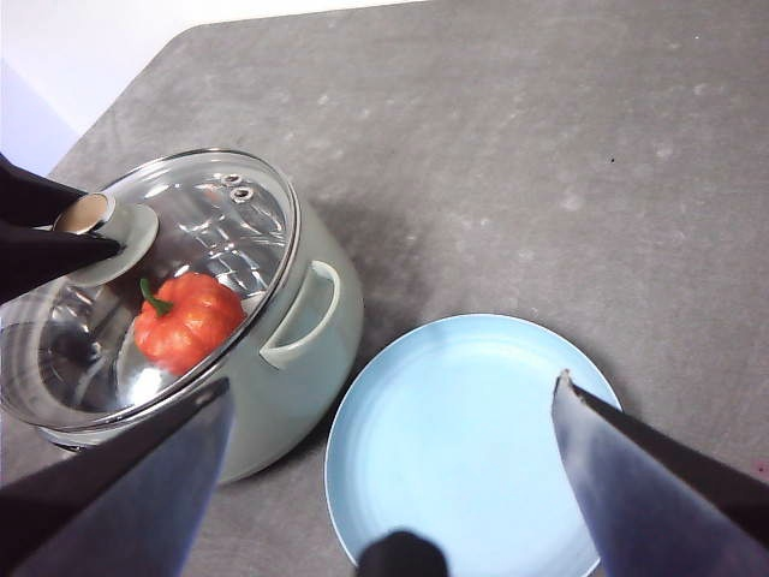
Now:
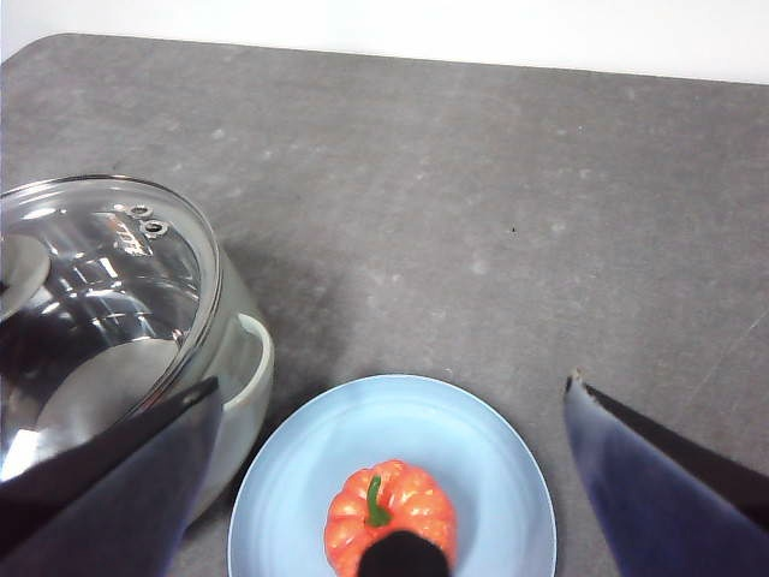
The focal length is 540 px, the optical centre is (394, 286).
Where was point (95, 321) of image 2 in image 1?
[218, 277]
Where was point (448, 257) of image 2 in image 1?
[539, 196]
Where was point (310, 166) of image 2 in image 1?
[405, 119]
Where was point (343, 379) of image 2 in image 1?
[428, 320]
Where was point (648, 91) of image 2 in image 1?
out of view
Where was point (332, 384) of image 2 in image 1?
[417, 325]
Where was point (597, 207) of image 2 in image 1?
[713, 125]
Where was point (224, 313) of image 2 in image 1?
[302, 262]
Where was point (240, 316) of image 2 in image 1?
[315, 263]
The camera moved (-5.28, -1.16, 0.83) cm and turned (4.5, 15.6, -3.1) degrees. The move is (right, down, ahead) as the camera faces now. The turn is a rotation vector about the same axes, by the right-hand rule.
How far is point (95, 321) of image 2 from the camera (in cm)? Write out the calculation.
In image 1: (218, 277)
Lens distortion: small
With the camera's turn undone = (218, 277) rotated by (-4.5, -15.6, 3.1) degrees = (34, 306)
Disparity in x = 34 - 95 = -61 px
Pixels from centre = 34 - 394 = -360 px
Depth = (focal length × move right - pixels from centre × move ahead) / disparity = (540 × (-5.28) - (-360) × 0.83) / (-61) = (-2851.2 - (-298.8)) / (-61) = -2552.4 / (-61) = 41.8 cm
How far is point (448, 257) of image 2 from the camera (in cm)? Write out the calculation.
In image 1: (539, 196)
Lens distortion: small
With the camera's turn undone = (539, 196) rotated by (-4.5, -15.6, 3.1) degrees = (391, 245)
Disparity in x = 391 - 448 = -57 px
Pixels from centre = 391 - 394 = -3 px
Depth = (focal length × move right - pixels from centre × move ahead) / disparity = (540 × (-5.28) - (-3) × 0.83) / (-57) = (-2851.2 - (-2.49)) / (-57) = -2848.71 / (-57) = 50.0 cm
